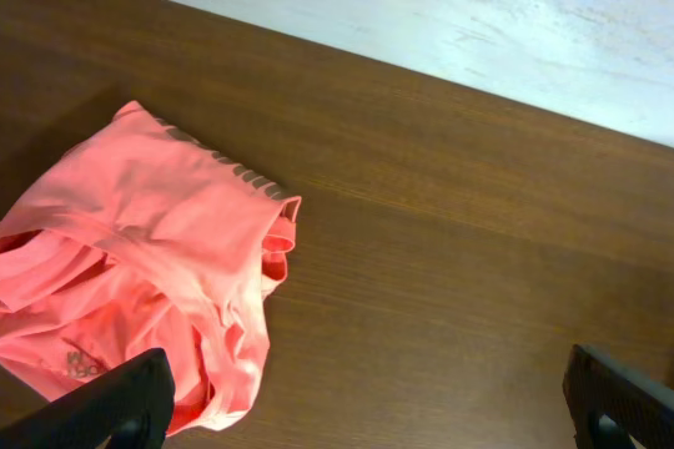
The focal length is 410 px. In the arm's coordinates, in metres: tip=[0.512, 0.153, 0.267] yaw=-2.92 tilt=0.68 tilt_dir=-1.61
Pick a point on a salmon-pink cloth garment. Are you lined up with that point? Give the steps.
Salmon-pink cloth garment: pixel (127, 263)
Going straight down, the gripper lands at: (307, 321)
Error right in the image ≈ -0.129 m
Error up in the image ≈ 0.041 m
Image right, in the arm's axes = (cos(yaw), sin(yaw)) = (cos(-2.92), sin(-2.92)) = (-0.976, -0.220)
Image up, in the arm's axes = (-sin(yaw), cos(yaw)) = (0.220, -0.976)
Move = error right · image right + error up · image up = -0.129 · (-0.976, -0.220) + 0.041 · (0.220, -0.976) = (0.135, -0.012) m
New position = tip + move = (0.512, 0.153) + (0.135, -0.012) = (0.647, 0.141) m
Distance to move = √(0.135² + (-0.012)²) = 0.136 m
Lined up (within 0.02 m)? 0.136 ≥ 0.02, so no
